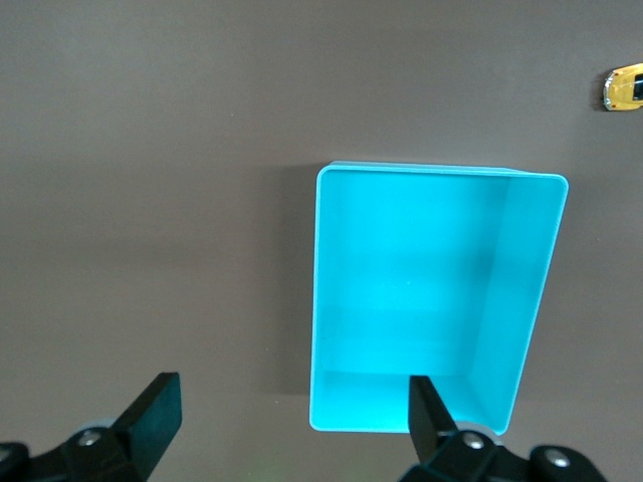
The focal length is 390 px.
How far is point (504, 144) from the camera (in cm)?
45.2
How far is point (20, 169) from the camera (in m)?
0.466
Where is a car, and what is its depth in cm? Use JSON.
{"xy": [625, 89], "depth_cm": 41.2}
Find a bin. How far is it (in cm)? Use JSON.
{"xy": [432, 291], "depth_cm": 51.3}
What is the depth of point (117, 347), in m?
0.546
